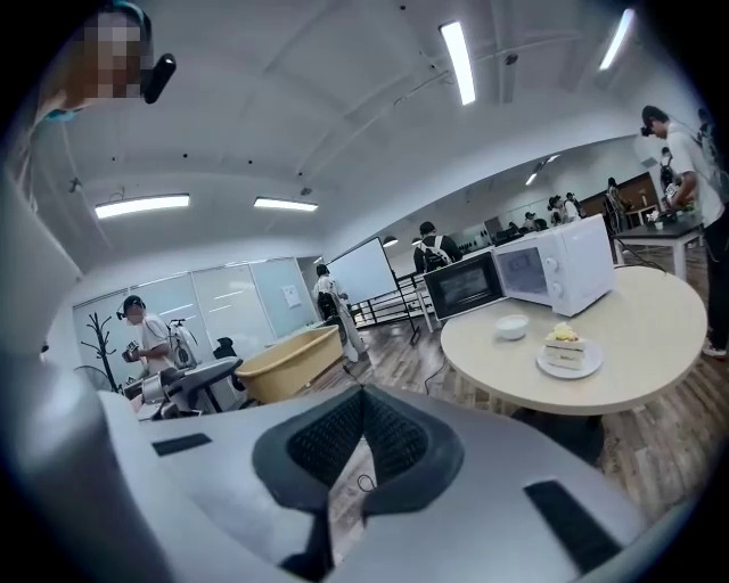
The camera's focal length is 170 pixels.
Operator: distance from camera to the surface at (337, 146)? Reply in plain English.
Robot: I'd estimate 8.2ft.
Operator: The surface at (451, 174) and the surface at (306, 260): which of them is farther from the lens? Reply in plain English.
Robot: I think the surface at (306, 260).
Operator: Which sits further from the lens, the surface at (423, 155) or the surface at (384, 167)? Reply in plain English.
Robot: It would be the surface at (384, 167).
